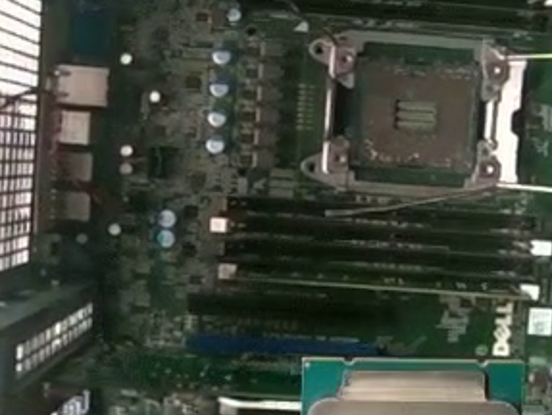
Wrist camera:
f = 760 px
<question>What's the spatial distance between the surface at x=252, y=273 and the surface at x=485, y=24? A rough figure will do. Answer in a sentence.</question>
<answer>I get 16 cm.</answer>
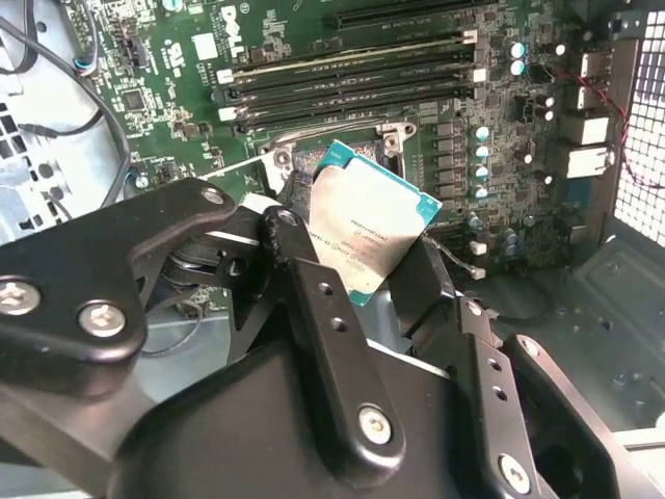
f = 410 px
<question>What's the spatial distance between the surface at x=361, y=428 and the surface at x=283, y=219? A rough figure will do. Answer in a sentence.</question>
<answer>I get 6 cm.</answer>
